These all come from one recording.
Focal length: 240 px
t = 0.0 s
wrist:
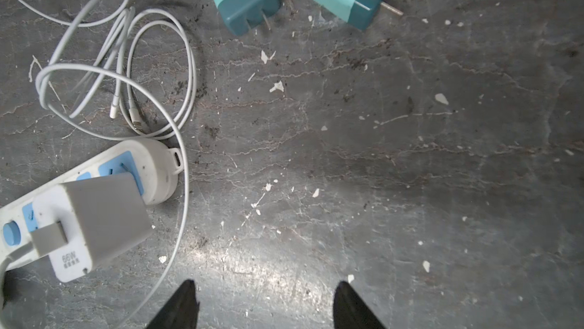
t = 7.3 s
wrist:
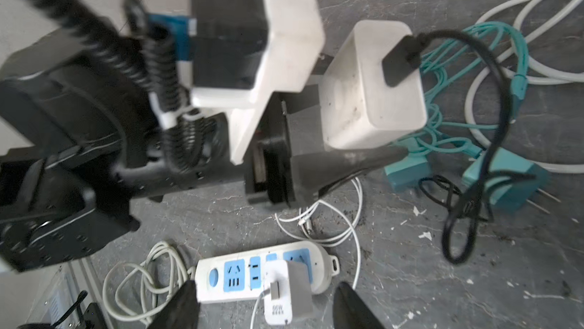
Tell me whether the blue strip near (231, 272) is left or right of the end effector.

Relative to my fingers, the blue strip near (231, 272) is on my left.

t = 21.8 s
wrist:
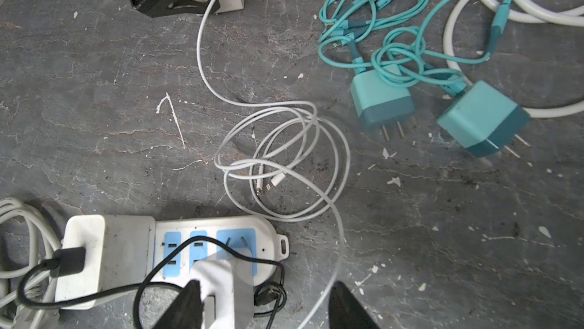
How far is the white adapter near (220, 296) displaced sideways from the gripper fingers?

Compared with the fingertips, the white adapter near (220, 296) sits off to the side by 2.6 centimeters to the left.

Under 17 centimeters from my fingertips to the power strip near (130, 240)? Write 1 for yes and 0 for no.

1

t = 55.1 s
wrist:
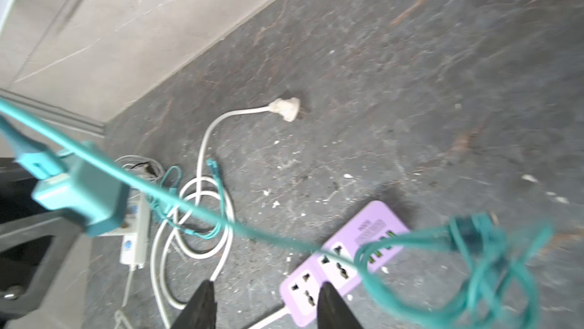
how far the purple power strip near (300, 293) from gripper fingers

The purple power strip near (300, 293) is located 21.6 centimeters from the end effector's fingertips.

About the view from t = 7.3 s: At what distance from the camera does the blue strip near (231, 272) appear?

The blue strip near (231, 272) lies at roughly 31.6 centimeters from the camera.

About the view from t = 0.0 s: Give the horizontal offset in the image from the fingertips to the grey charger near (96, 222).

The sideways correction needed to align the end effector with the grey charger near (96, 222) is 9.9 centimeters to the left.

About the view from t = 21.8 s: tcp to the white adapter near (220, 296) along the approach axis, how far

Only counting the approach direction, the white adapter near (220, 296) is forward of the fingertip plane by 3.2 centimeters.

